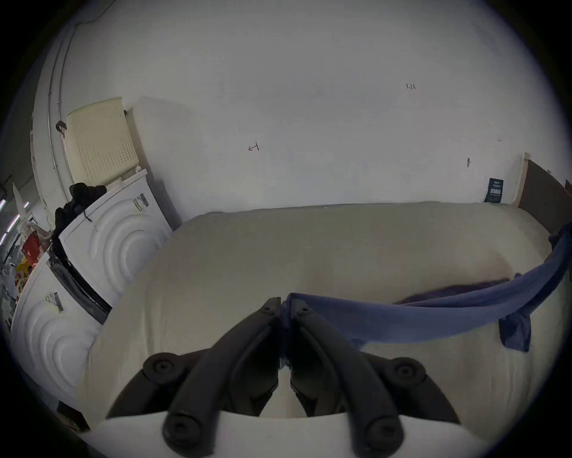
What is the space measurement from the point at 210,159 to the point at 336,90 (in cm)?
60.0

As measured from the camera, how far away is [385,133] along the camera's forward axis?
0.485 m

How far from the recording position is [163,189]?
0.846 m

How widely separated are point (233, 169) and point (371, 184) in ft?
1.940

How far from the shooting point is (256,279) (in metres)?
0.404

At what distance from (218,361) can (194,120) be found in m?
0.847

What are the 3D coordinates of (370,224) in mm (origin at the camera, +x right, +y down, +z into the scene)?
(272, -17, 506)

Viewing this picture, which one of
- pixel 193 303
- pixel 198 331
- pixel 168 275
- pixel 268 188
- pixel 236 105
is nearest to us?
pixel 198 331

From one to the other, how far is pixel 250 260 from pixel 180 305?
0.768ft

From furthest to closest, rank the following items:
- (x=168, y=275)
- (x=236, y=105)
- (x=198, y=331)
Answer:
(x=236, y=105) > (x=168, y=275) > (x=198, y=331)

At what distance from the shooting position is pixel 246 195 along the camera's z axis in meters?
0.764

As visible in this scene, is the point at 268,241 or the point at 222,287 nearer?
the point at 222,287

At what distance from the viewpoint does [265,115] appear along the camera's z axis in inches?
21.26

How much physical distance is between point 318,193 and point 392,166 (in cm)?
32.8

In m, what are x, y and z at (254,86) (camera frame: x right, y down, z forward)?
(-0.117, -0.532, 0.473)

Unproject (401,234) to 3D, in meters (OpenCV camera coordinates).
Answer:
(0.347, 0.014, 0.434)

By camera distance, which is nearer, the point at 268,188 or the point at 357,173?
the point at 357,173

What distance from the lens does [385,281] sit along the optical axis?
32.4cm

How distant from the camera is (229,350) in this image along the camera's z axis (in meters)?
0.055

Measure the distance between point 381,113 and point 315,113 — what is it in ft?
0.792

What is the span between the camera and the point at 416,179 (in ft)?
1.797

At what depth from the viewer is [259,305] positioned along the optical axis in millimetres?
341

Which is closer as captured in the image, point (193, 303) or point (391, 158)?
point (193, 303)
